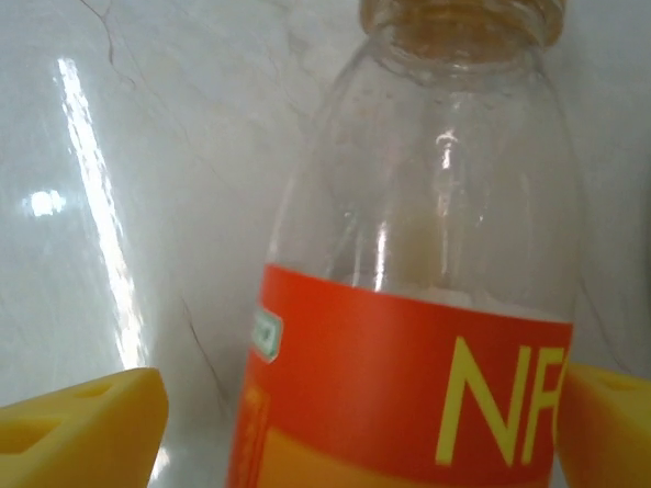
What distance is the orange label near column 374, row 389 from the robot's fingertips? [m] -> 0.03 m
